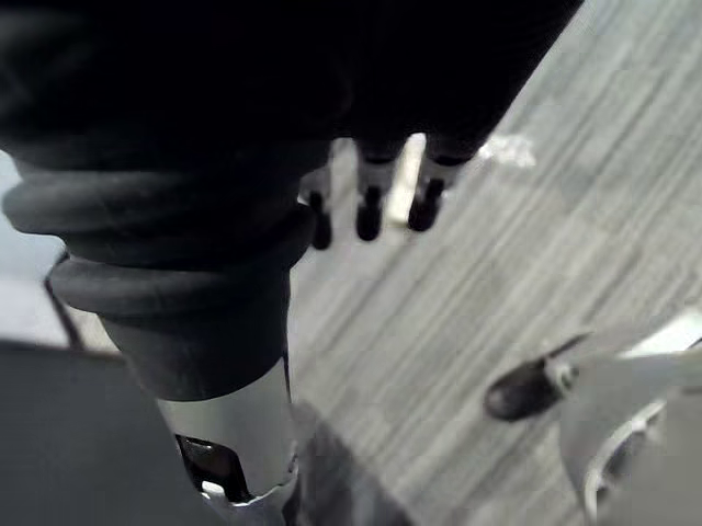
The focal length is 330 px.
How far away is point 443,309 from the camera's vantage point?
585mm

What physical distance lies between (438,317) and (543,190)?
278 mm

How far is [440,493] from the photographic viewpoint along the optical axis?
517mm

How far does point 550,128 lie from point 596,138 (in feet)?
0.23

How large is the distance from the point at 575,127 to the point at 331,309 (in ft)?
1.76

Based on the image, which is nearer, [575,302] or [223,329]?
[223,329]

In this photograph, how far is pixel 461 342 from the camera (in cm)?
56.1

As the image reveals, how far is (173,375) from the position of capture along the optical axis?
101 mm

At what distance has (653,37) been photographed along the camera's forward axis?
52.3 cm

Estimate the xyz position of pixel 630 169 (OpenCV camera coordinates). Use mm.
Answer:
(446, -161, 503)

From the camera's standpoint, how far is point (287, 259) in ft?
0.20

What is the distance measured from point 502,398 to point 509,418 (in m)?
0.03

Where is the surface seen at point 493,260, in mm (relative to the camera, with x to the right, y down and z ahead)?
(263, -23, 572)

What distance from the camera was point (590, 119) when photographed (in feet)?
1.78

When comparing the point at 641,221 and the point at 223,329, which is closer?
the point at 223,329

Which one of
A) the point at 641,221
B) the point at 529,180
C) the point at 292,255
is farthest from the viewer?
the point at 529,180

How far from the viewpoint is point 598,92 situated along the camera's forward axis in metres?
0.55

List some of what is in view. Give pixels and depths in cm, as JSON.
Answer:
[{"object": "striped floor", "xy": [516, 263], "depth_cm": 55.5}]
